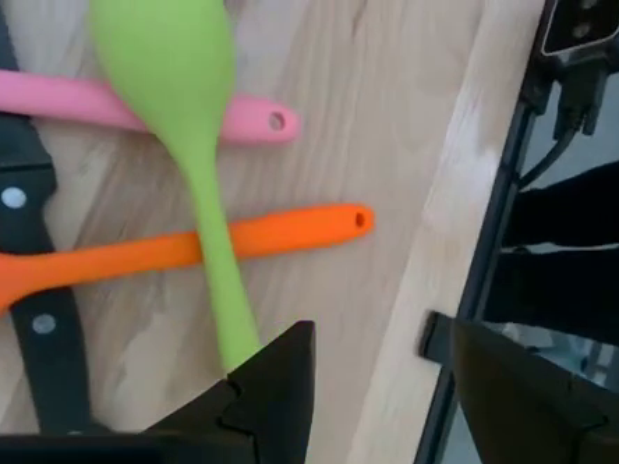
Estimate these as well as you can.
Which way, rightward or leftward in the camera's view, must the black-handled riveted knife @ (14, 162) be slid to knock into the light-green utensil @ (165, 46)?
rightward

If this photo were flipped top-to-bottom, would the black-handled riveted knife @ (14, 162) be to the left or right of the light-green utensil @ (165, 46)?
left

